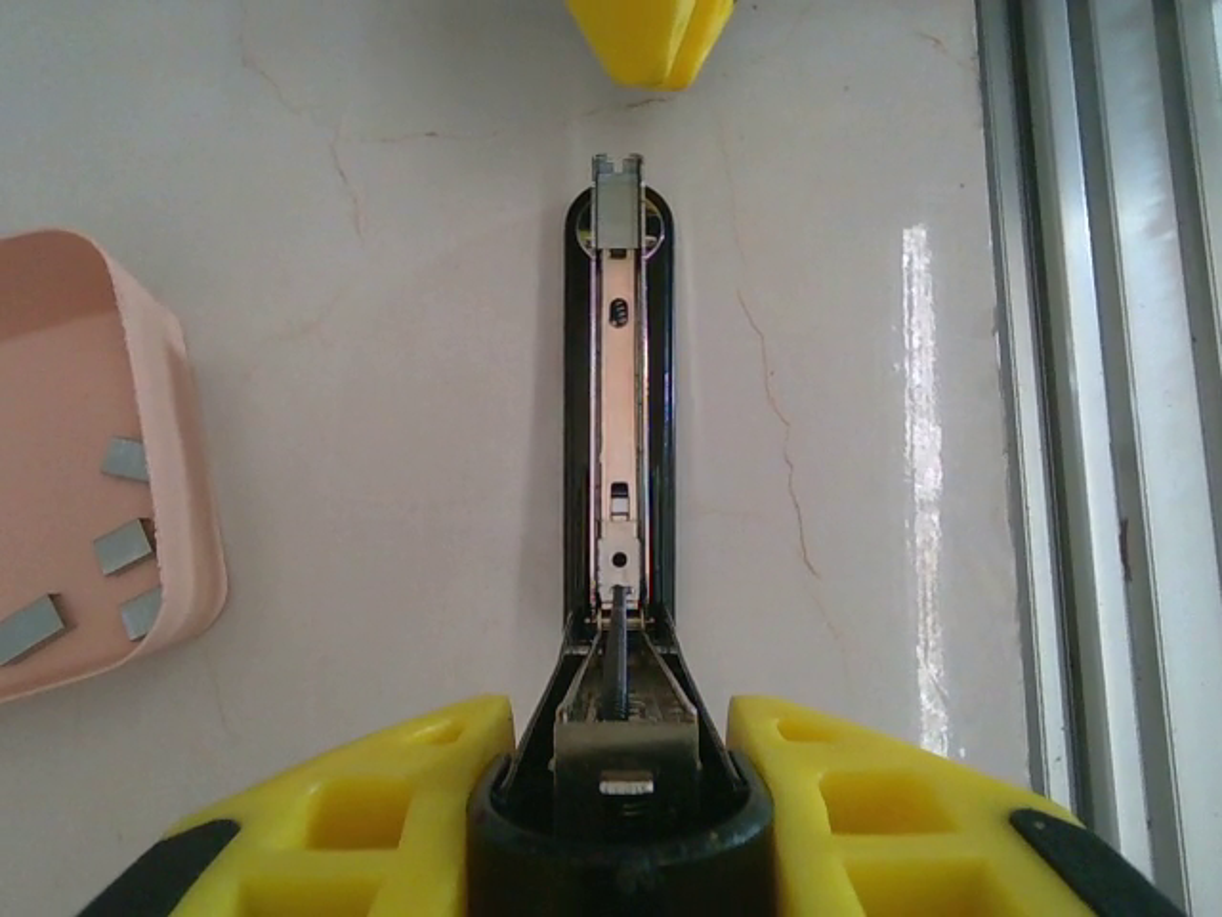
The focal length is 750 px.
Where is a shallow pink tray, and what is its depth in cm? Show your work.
Pixel: (96, 367)
Endpoints: (112, 262), (112, 667)
Apparent span = 667 - 262 = 405 px
Actual span: about 12.6 cm
Depth = focal length * actual span / apparent span = 750 * 12.6 / 405 = 23.3 cm
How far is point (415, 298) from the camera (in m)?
0.255
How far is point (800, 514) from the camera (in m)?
0.240
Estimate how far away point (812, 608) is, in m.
0.235
